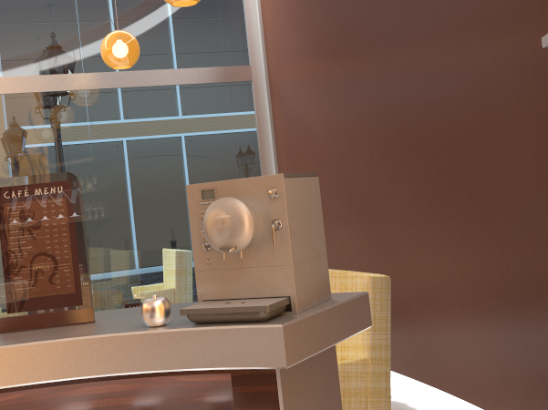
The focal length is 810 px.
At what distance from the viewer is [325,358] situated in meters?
2.17

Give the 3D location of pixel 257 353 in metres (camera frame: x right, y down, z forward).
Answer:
(-0.04, 0.34, 1.84)

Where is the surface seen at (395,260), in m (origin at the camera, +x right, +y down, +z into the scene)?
(0.82, 0.37, 5.53)

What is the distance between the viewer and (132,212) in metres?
6.99

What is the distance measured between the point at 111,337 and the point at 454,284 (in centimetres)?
320

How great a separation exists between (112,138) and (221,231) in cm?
521

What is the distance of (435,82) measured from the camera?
15.5ft

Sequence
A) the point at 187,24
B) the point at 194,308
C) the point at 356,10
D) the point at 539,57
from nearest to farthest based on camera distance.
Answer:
the point at 194,308, the point at 539,57, the point at 356,10, the point at 187,24

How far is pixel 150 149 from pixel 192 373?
17.3 feet

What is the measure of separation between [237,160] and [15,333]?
5.33m

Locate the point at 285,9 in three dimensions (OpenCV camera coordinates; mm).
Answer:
(100, -1672, 6889)

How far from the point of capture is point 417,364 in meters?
5.39

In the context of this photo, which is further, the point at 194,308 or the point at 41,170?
the point at 41,170

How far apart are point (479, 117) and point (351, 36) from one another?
5.93 feet

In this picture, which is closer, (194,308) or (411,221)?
(194,308)

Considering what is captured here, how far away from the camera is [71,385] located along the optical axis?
6.88ft

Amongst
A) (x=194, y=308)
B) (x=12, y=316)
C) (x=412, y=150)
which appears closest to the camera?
(x=194, y=308)

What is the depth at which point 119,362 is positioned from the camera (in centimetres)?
192

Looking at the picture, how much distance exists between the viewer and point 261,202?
198cm

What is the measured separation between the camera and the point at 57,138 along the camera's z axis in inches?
267

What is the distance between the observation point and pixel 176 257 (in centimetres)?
712

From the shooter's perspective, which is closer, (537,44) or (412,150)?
(537,44)

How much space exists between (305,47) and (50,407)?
4924 millimetres
